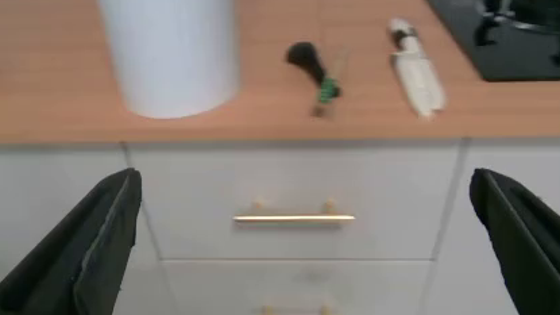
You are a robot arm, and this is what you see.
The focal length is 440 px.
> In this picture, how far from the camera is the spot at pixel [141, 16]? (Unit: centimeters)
42.4
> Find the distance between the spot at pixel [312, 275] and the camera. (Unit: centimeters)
65.9
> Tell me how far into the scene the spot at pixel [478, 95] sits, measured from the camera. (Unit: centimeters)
52.3
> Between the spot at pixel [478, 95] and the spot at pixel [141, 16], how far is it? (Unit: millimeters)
380
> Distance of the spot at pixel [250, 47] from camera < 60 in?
Yep
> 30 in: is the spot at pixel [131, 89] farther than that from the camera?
Nope
